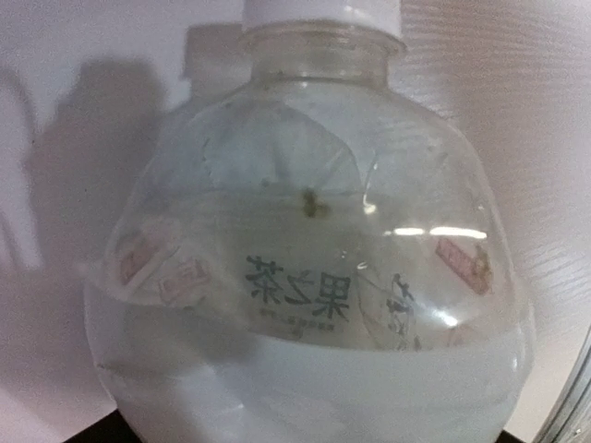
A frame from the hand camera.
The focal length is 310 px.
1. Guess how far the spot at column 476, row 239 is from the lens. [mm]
113mm.
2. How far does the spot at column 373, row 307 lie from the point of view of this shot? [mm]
About 118mm from the camera.
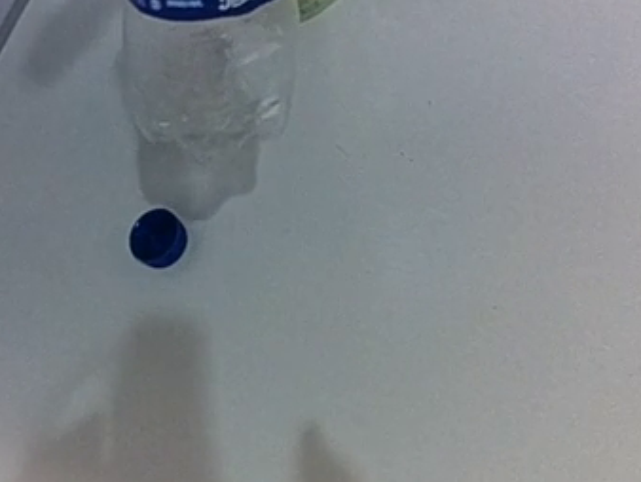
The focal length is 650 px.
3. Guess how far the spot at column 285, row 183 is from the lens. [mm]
334mm.
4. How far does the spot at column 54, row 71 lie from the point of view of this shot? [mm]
About 439mm from the camera.
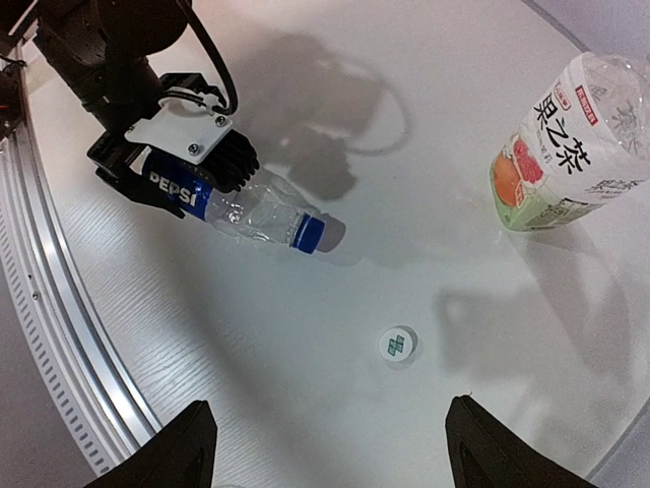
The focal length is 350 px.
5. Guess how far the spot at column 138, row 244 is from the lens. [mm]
327mm.
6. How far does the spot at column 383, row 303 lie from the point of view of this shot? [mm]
About 300mm from the camera.
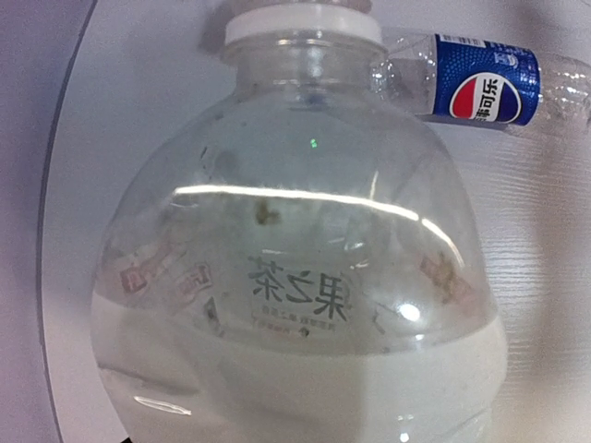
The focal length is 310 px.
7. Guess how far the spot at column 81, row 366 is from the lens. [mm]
316mm.
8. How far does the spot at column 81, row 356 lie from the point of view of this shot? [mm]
About 317mm from the camera.
